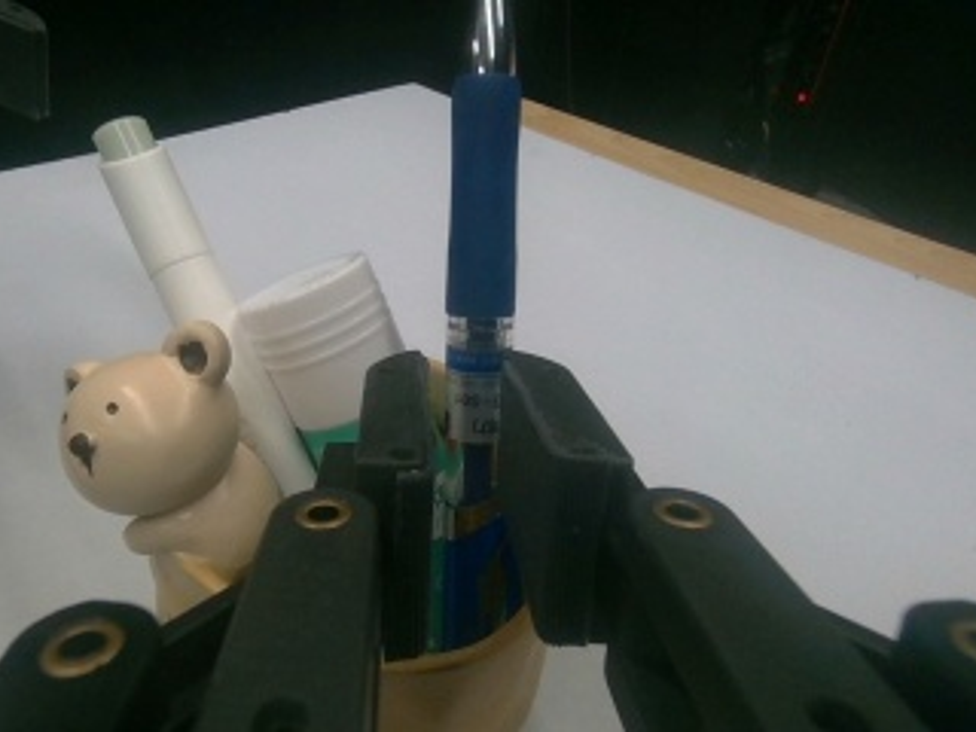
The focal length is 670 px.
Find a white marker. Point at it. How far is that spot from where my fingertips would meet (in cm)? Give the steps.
Where the fingertips would meet: at (444, 404), depth ≈ 11.2 cm
White marker: at (150, 196), depth ≈ 11.9 cm
Ahead = object depth − fingertip depth = 11.9 − 11.2 = 0.7 cm
Right of the fingertips ≈ -5.2 cm
Down from the fingertips ≈ -3.7 cm
Straight-line distance = √(ahead² + right² + down²) = √(0.7² + (-5.2)² + (-3.7)²) = 6.4 cm
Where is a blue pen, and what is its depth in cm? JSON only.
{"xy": [483, 584], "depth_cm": 9.5}
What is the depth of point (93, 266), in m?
0.323
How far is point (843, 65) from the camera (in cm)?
174.3
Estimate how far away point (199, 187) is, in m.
0.398
